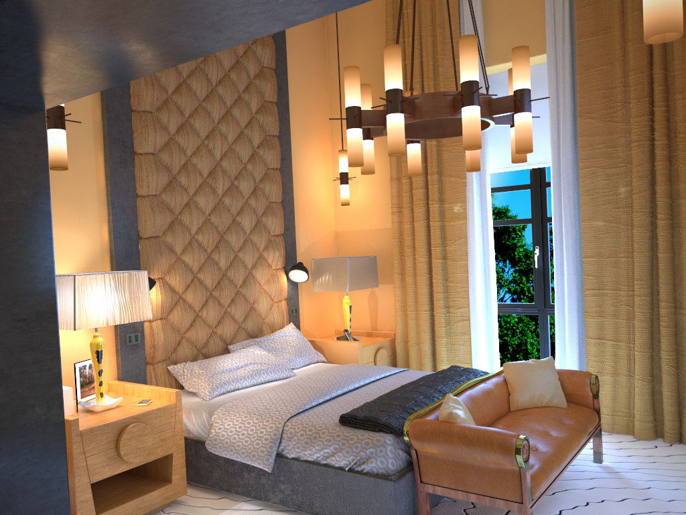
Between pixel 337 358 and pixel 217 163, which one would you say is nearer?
pixel 217 163

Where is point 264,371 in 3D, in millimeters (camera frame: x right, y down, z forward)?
(-577, 741, 4353)

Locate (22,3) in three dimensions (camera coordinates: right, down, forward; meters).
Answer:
(-0.76, -0.63, 1.40)

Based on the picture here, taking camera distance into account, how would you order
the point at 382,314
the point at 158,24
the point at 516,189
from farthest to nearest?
1. the point at 382,314
2. the point at 516,189
3. the point at 158,24

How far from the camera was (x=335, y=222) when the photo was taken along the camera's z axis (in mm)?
6094

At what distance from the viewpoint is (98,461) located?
3.13 metres

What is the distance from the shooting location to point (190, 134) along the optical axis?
14.6 ft

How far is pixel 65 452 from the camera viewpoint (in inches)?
95.2

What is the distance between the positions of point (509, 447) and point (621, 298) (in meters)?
2.27

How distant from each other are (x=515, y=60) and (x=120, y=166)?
2.60 m

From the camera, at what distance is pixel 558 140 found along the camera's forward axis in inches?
185

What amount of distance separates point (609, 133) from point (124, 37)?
3821 mm

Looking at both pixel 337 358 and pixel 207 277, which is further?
pixel 337 358

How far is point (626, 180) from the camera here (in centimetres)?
438

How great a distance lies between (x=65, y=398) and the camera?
3.36m

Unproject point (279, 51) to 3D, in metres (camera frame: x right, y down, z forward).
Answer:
(-0.57, -1.97, 5.37)

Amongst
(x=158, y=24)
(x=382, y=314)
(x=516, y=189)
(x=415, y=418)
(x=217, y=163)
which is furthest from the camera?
(x=382, y=314)

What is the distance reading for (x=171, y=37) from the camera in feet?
5.45

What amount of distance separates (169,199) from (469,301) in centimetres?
262

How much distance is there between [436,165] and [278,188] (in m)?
1.40

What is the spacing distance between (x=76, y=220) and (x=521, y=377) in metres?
3.07

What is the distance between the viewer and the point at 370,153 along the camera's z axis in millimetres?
3568

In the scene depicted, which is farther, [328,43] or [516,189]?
[328,43]
